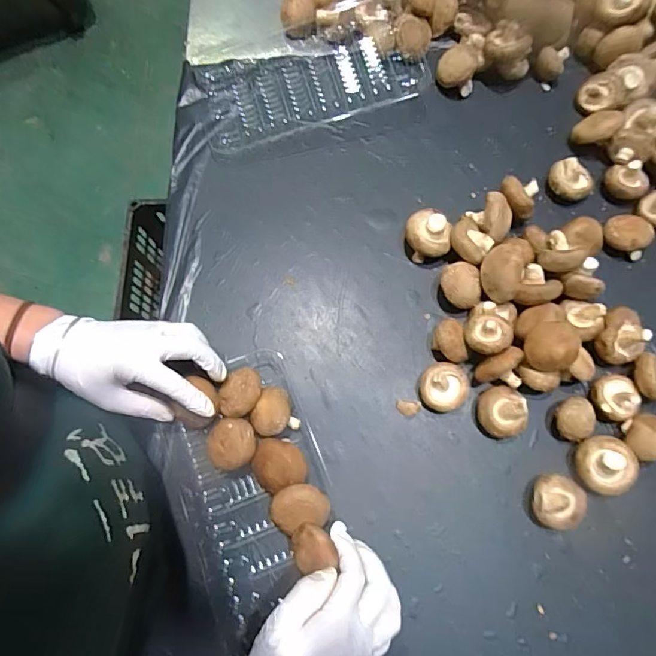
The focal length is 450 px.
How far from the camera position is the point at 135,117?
4.933ft

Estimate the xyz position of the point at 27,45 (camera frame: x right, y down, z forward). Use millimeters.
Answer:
(-1058, -997, 1601)

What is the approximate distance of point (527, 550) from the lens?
38.7 cm

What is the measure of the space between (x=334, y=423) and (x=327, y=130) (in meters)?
0.316

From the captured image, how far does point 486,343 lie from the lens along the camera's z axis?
1.286 ft

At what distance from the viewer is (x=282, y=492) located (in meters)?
0.372

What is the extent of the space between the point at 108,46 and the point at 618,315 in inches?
73.20

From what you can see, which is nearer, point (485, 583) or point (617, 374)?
point (485, 583)

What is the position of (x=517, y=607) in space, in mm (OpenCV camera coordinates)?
(157, 231, 376)

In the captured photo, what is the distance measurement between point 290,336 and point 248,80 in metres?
0.301

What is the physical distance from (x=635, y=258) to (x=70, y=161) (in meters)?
1.609

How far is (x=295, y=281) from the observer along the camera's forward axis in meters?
0.454

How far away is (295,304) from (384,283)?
91mm

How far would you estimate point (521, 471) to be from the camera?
1.328 ft

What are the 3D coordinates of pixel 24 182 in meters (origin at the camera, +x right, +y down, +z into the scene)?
(-0.994, -0.477, 1.487)

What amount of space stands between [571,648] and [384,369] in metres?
0.270

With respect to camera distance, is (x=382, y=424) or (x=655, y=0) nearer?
(x=382, y=424)

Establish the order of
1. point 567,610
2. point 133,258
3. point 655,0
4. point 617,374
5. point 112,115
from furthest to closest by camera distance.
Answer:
1. point 112,115
2. point 133,258
3. point 655,0
4. point 617,374
5. point 567,610

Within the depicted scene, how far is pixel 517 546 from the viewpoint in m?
0.388

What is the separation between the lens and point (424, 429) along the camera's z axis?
1.368 feet

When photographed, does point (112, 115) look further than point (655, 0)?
Yes

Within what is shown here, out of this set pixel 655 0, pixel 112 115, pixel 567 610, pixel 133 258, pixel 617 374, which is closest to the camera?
pixel 567 610

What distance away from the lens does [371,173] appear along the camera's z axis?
0.491 metres
